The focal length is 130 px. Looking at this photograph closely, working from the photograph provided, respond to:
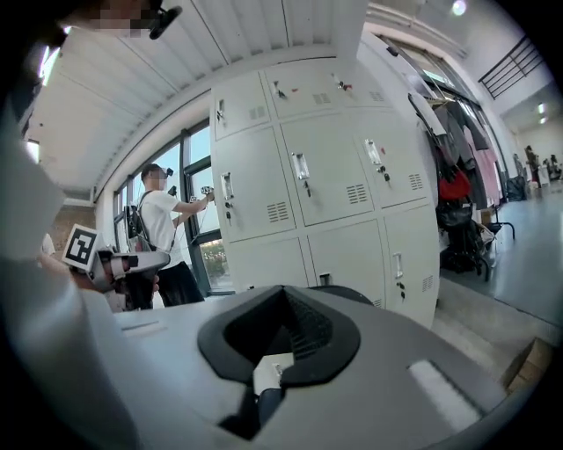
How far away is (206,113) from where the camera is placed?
1.274m

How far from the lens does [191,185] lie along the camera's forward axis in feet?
4.441

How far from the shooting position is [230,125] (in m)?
0.489

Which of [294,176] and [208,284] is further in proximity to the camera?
[208,284]

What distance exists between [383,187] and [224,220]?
608 millimetres

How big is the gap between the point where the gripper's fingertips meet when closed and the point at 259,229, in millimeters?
366

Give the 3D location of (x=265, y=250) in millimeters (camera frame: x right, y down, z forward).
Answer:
(-68, 108, 459)

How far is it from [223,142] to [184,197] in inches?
46.61

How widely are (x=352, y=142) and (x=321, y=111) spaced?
0.617 ft

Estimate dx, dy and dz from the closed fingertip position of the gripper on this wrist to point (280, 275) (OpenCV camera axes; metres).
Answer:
(-0.008, 0.144, 0.345)

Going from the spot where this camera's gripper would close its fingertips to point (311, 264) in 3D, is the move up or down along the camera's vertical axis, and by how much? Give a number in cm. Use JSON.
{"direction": "down", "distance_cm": 9.8}

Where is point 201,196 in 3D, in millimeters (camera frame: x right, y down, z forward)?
(-924, -267, 1335)

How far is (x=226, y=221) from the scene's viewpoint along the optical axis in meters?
0.479

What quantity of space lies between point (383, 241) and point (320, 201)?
27.2 cm

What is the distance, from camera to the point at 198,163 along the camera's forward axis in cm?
130.3

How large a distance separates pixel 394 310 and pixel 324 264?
39.2 centimetres

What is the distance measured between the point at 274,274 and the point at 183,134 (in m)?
2.095

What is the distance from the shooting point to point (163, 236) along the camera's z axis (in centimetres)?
76.4

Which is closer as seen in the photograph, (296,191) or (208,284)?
(296,191)

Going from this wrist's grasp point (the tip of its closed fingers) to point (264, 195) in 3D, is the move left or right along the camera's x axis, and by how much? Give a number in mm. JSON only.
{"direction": "left", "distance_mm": 65}

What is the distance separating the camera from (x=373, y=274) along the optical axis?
1.352ft

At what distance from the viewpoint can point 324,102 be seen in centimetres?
44.4

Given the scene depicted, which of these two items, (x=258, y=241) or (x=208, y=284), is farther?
(x=208, y=284)

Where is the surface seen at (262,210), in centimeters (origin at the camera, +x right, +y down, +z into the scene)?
(-7.7, -3.5, 46.4)

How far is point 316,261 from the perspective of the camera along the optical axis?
0.438 metres
